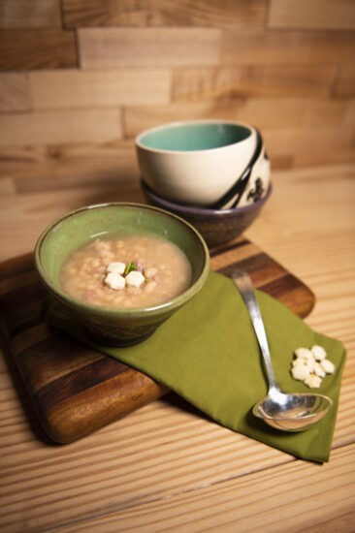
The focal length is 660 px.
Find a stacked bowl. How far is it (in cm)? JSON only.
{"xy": [206, 174], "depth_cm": 62.6}
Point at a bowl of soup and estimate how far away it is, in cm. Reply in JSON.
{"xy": [120, 268], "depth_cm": 53.4}
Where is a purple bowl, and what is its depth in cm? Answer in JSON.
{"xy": [210, 218], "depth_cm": 64.9}
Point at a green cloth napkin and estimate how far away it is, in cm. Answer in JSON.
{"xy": [231, 362], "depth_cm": 54.3}
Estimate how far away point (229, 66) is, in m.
0.81
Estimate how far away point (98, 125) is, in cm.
80.5
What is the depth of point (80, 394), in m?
0.51
